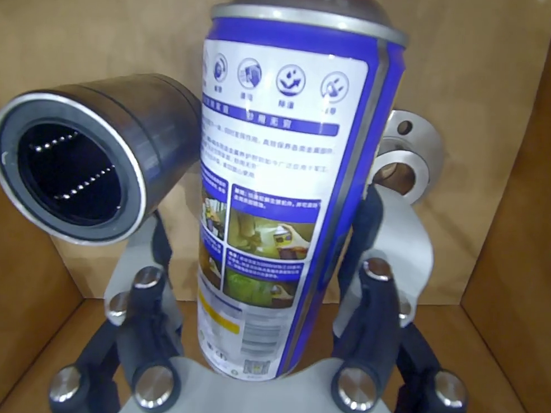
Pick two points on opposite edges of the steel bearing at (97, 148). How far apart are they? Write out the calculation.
Actual size: about 5.1 cm
Opposite edges: (88, 83), (112, 243)
Size in the image = sqrt((112 - 88)^2 + (243 - 83)^2) = 162 px
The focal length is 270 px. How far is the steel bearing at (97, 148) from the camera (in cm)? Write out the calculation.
Distance from the camera = focal length * actual size / size in the image = 270 * 5.1 / 162 = 8.5 cm
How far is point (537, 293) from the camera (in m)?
0.118
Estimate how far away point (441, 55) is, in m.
0.110
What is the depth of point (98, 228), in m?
0.088
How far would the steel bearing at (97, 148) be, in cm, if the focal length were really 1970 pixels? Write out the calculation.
Distance from the camera = focal length * actual size / size in the image = 1970 * 5.1 / 162 = 62.0 cm
